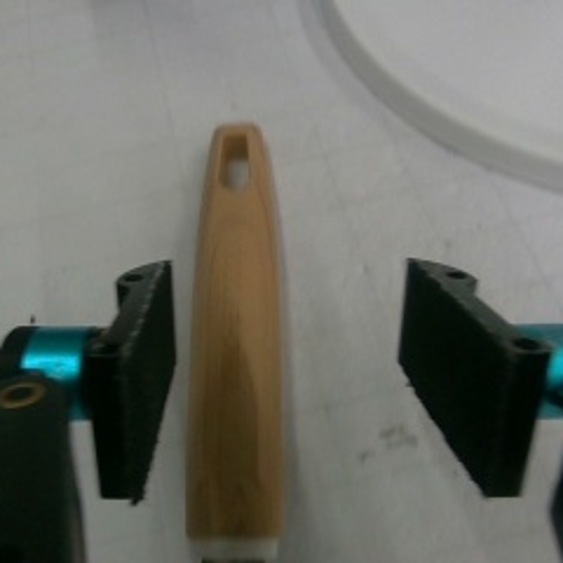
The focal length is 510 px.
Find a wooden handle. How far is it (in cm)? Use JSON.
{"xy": [235, 383], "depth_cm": 11.8}
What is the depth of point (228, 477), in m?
0.111
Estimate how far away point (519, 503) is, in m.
0.122
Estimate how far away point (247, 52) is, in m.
0.190
